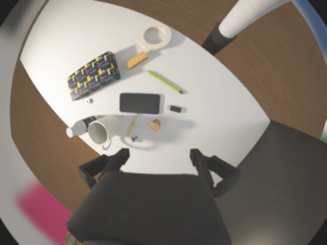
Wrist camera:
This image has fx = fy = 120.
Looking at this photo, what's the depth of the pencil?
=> about 372 millimeters
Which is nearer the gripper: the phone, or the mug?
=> the phone
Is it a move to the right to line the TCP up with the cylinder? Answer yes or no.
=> no
